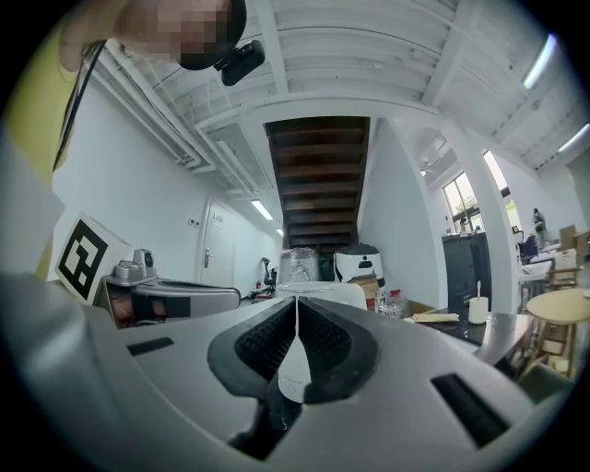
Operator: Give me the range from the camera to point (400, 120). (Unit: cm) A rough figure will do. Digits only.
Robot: 113
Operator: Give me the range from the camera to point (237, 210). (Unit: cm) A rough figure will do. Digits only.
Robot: 315
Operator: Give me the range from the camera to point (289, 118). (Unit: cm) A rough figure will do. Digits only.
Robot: 126
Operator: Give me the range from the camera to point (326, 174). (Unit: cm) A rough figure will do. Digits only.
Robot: 185
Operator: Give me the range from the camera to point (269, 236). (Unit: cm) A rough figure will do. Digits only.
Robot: 501
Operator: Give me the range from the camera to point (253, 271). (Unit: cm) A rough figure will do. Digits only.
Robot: 375
